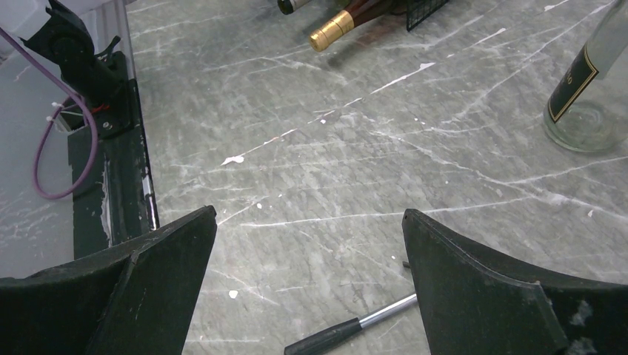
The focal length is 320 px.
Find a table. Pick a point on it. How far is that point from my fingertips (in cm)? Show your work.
Where the fingertips would meet: pixel (307, 216), depth ≈ 14.9 cm
Table: pixel (307, 251), depth ≈ 36.4 cm
Ahead = object depth − fingertip depth = 36.4 − 14.9 = 21.5 cm
Right of the fingertips ≈ -0.8 cm
Down from the fingertips ≈ 6.7 cm
Straight-line distance = √(ahead² + right² + down²) = √(21.5² + (-0.8)² + 6.7²) = 22.5 cm
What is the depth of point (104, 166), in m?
0.482
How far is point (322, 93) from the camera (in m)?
0.463
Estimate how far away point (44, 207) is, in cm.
47.1
